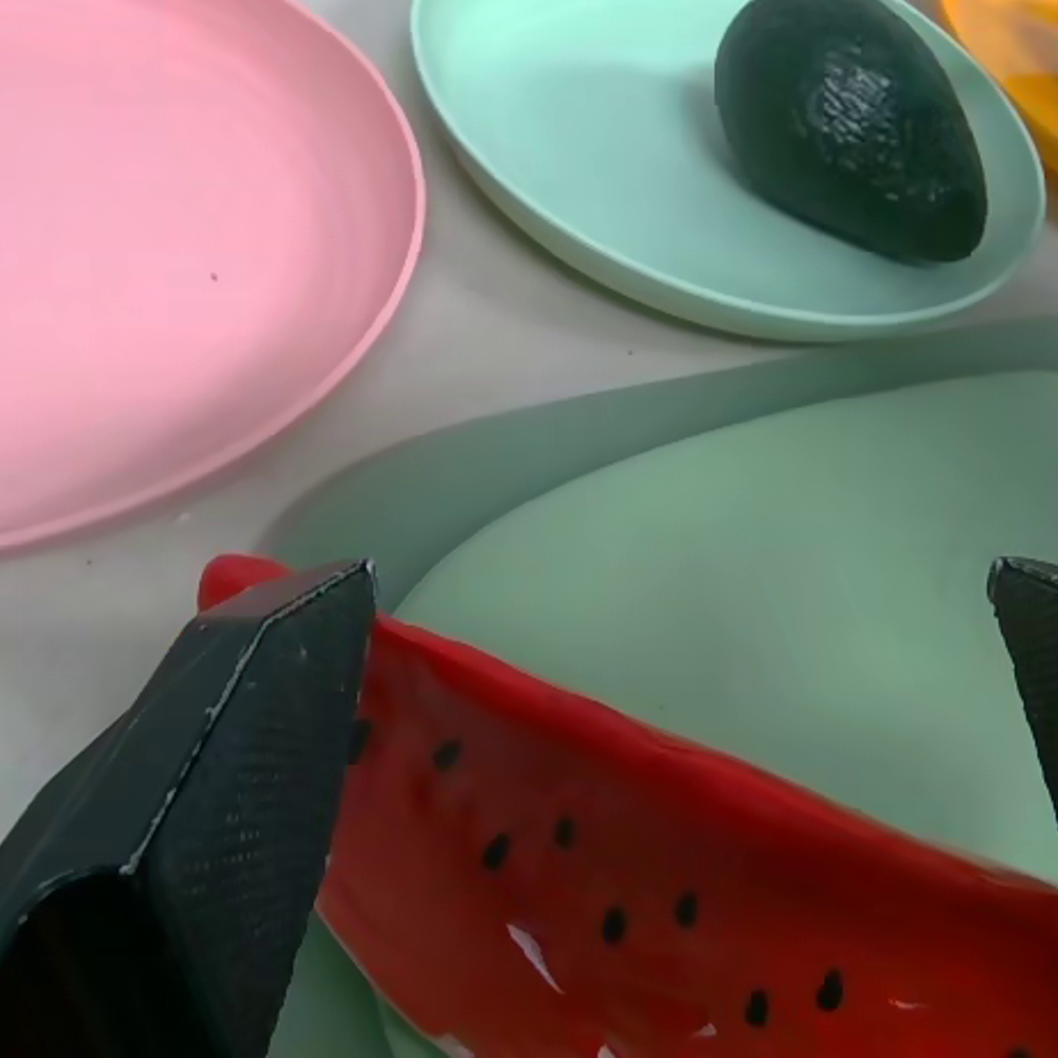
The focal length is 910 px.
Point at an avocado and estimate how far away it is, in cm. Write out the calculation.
Location: (846, 124)
Edges: (745, 179), (950, 84)
Span in the image = √((950 - 745)² + (179 - 84)²) = 226 px
Physical span ≈ 6.0 cm
Distance = focal length × physical span / span in the image = 910 × 6.0 / 226 = 24.2 cm
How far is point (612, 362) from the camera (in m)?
0.224
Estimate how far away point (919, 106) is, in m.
0.240
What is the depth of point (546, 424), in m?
0.208
